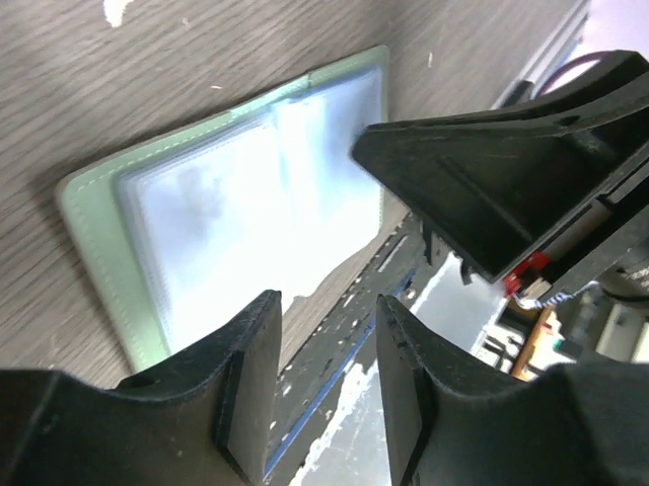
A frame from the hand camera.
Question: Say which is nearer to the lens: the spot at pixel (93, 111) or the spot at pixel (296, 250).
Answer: spot at pixel (93, 111)

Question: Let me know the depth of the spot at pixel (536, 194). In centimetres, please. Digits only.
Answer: 16.6

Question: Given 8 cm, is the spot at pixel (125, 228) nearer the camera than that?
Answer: no

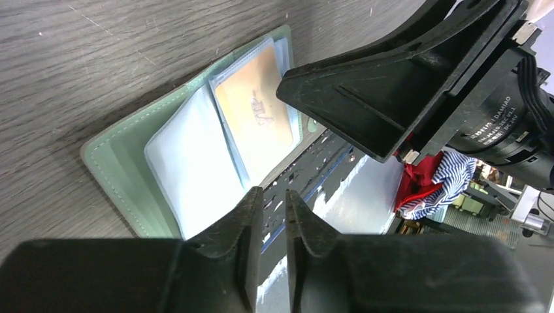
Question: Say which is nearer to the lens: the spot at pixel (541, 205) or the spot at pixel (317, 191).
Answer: spot at pixel (317, 191)

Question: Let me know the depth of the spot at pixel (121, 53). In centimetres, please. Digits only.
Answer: 12.2

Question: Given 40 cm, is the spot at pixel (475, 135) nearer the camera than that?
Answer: yes

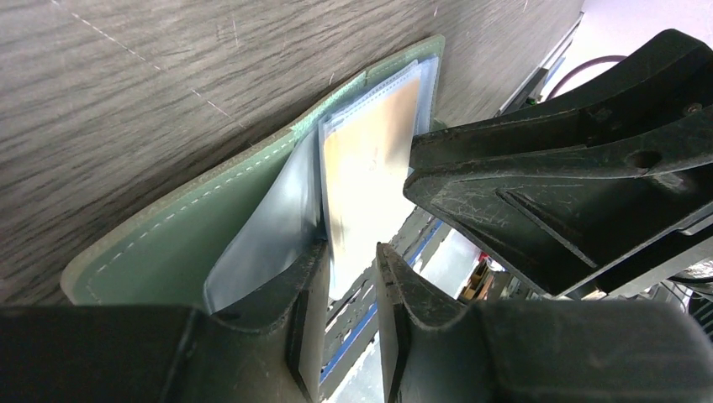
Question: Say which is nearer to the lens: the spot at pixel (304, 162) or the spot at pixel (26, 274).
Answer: spot at pixel (26, 274)

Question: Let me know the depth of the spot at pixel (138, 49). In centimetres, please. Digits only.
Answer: 6.3

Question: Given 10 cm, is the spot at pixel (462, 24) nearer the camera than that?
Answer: no

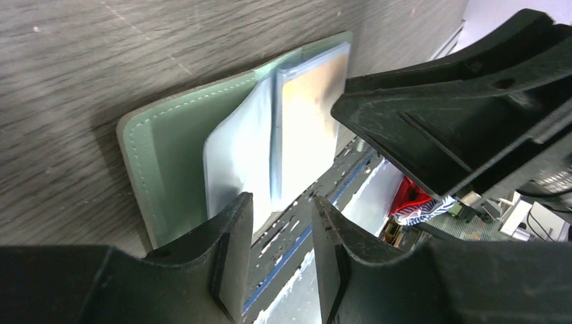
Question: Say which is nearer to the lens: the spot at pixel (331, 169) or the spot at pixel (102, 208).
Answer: spot at pixel (102, 208)

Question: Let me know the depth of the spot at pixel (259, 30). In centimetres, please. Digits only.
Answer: 12.2

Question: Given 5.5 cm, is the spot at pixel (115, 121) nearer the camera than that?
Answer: no

